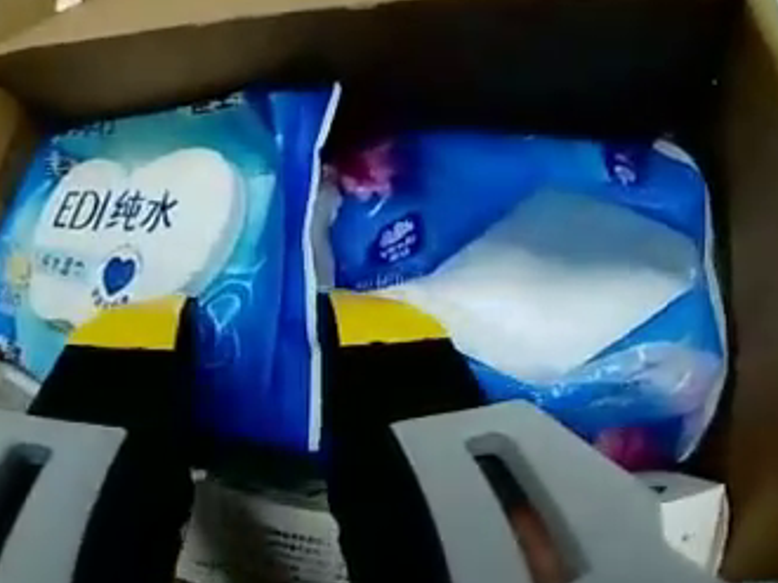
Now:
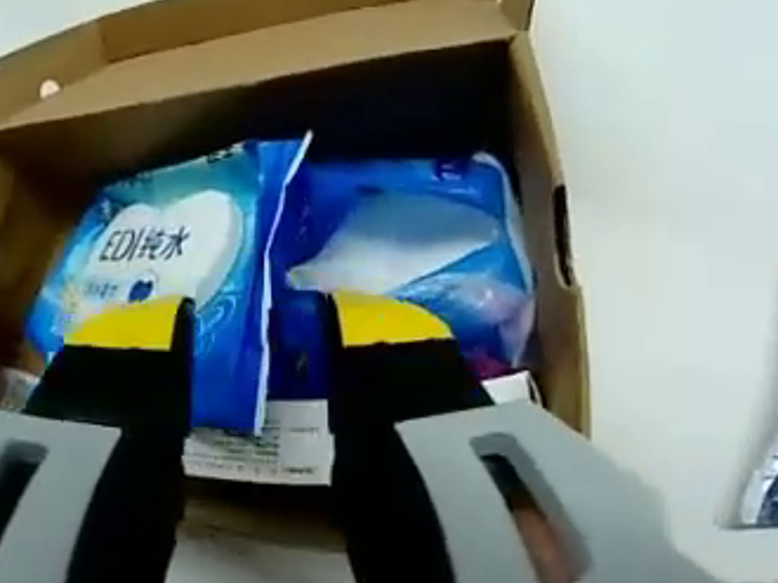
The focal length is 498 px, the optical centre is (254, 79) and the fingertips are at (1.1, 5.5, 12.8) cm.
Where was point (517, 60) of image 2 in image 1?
[762, 20]
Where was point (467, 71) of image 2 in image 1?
[656, 25]
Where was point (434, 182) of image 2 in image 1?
[609, 182]
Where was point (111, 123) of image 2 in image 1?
[136, 51]
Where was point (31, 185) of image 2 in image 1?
[36, 124]
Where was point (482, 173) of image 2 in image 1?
[676, 175]
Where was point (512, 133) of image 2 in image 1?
[726, 123]
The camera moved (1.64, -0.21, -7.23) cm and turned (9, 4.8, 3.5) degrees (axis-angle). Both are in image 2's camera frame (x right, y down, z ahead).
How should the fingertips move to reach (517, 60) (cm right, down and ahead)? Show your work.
In image 1: (762, 20)
Lens distortion: too large to triangulate
Depth ≈ 14.7 cm
Right of the camera ≈ 8.6 cm
Down from the camera ≈ -0.6 cm
Offset = (right, down, depth) - fingertips = (8.6, -0.6, 14.7) - (1.1, 5.5, 12.8) = (7.5, -6.1, 1.9) cm
Between the fingers? no
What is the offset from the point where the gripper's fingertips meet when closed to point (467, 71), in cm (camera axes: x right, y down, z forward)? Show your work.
In image 1: (656, 25)
Lens distortion: too large to triangulate
Depth ≈ 16.5 cm
Right of the camera ≈ 7.6 cm
Down from the camera ≈ -0.3 cm
Offset = (right, down, depth) - fingertips = (7.6, -0.3, 16.5) - (1.1, 5.5, 12.8) = (6.5, -5.8, 3.7) cm
Between the fingers? no
